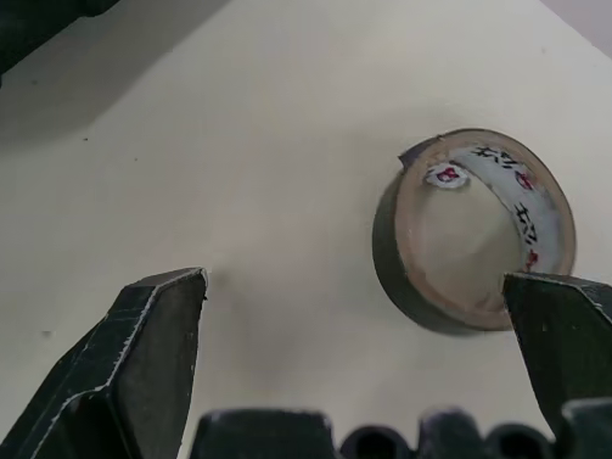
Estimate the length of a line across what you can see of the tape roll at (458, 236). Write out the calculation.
Real span: about 5.7 cm
Endpoints: (390, 299), (541, 163)
Span in the image = sqrt((541 - 390)^2 + (299 - 163)^2) = 203 px
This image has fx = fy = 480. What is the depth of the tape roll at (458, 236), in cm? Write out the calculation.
Distance = focal length * real span / span in the image = 480 * 5.7 / 203 = 13.5 cm
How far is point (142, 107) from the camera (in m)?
0.122
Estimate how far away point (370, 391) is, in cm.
11.9
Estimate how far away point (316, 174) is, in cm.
13.1
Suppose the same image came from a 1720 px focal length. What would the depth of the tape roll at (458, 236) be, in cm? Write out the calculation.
Distance = focal length * real span / span in the image = 1720 * 5.7 / 203 = 48.3 cm
